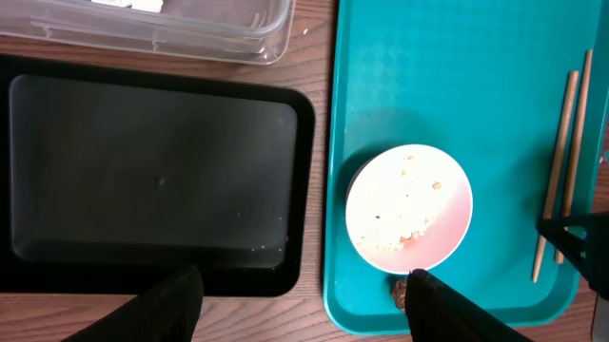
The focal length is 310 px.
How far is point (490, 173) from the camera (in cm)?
33.7
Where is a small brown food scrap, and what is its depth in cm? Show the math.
Position in the image: (398, 289)
Endpoints: (398, 280), (398, 308)
Span in the image = 308 - 280 = 28 px
True span ≈ 2.8 cm
Depth = focal length * true span / span in the image = 310 * 2.8 / 28 = 31.0 cm
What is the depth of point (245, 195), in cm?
30.0
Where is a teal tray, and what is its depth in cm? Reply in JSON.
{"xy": [453, 66], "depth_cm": 31.3}
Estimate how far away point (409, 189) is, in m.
0.308
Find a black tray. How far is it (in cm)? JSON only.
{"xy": [157, 167], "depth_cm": 28.4}
